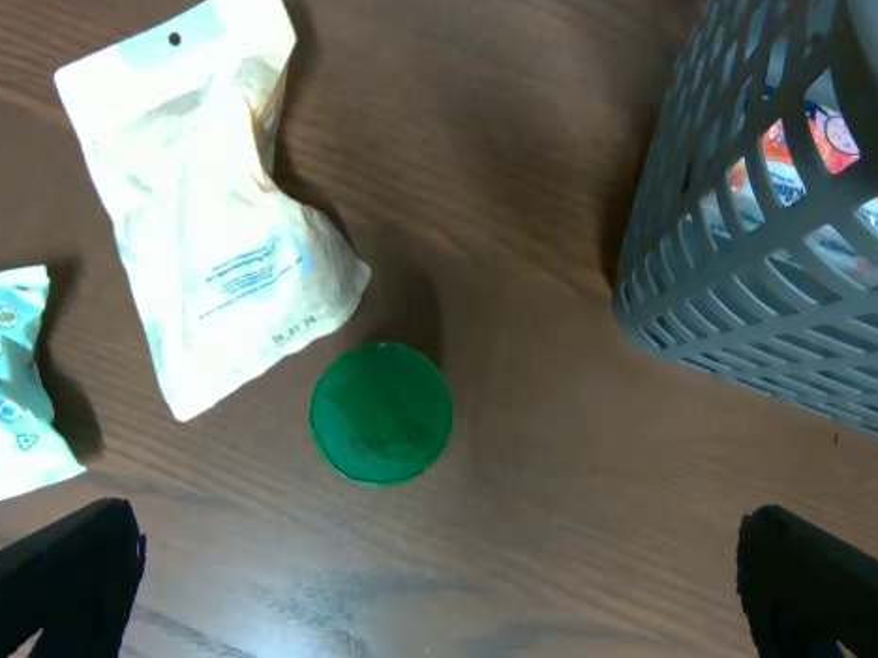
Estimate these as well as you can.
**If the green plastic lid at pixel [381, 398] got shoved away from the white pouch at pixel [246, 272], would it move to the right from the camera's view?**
yes

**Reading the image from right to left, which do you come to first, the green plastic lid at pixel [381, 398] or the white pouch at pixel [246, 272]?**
the green plastic lid

